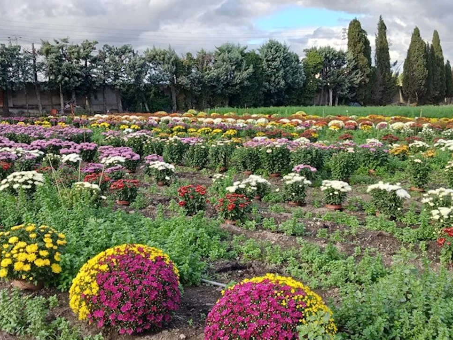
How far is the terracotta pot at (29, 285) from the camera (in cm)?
459.4
